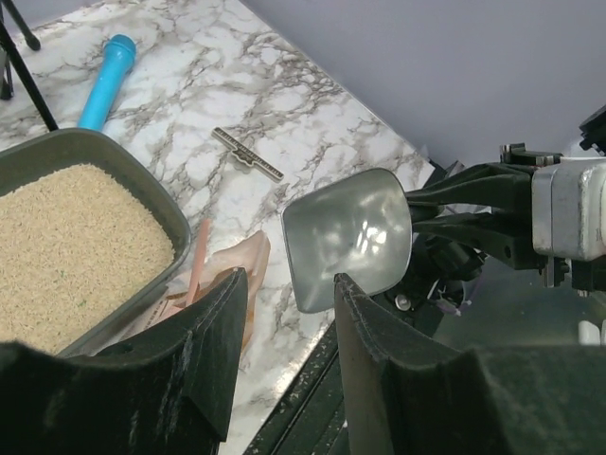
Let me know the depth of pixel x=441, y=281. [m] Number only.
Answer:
0.696
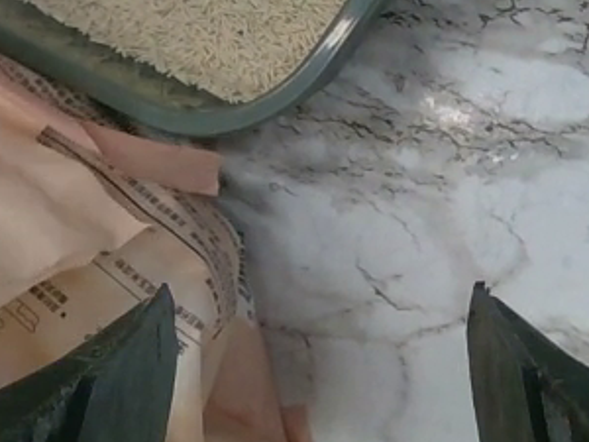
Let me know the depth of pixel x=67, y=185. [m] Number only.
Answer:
0.264
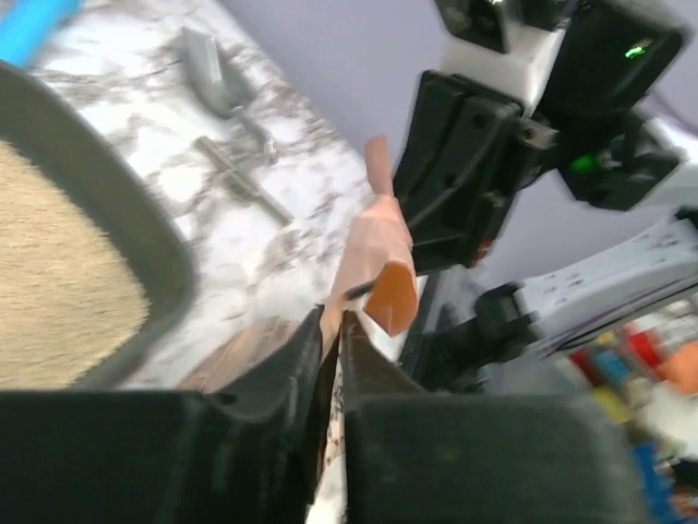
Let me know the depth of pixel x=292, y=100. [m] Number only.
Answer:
0.734
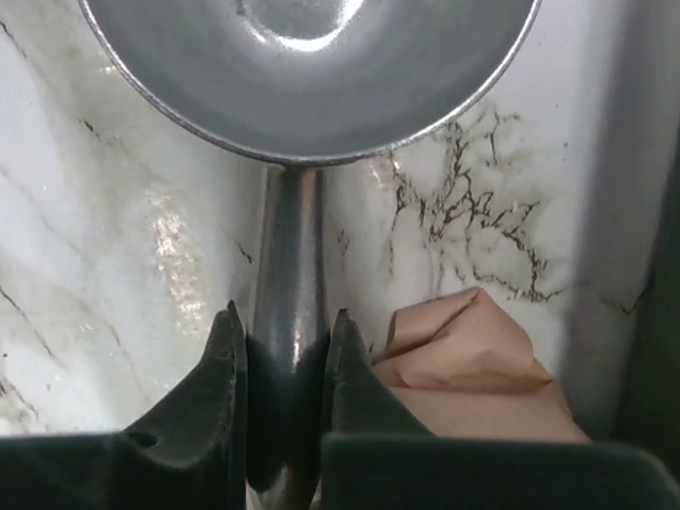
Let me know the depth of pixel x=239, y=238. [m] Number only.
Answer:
0.151
